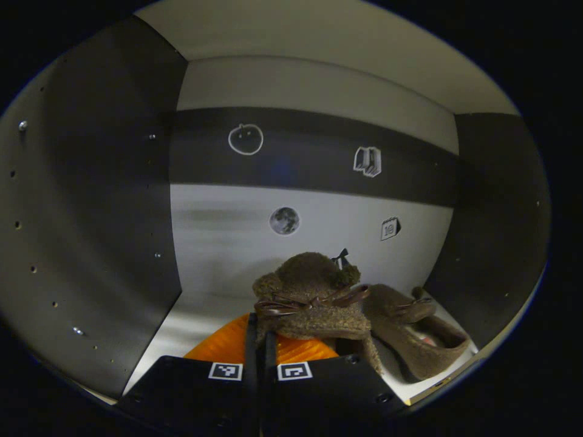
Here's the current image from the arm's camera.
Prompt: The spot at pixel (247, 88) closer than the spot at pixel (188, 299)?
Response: Yes.

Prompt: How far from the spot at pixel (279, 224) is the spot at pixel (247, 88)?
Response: 0.211 m.

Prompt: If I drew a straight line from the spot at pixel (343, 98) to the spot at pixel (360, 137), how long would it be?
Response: 0.064 m.

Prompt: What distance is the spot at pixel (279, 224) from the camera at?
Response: 0.250 m.

